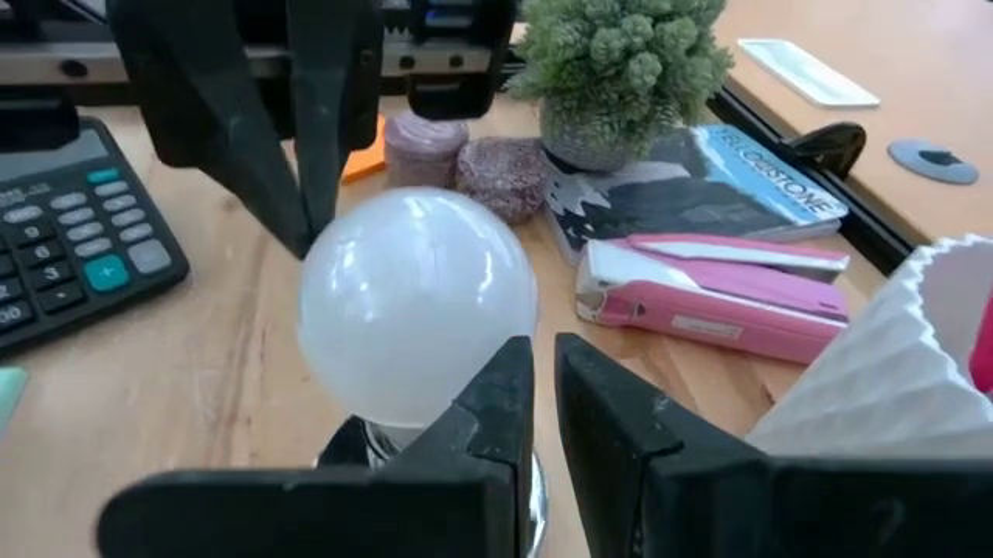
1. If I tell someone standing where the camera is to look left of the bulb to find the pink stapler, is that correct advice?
no
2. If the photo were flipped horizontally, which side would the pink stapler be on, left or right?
left
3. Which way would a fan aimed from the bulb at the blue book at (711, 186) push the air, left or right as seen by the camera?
right
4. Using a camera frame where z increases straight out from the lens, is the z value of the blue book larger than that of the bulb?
yes
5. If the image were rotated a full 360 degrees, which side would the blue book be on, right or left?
right
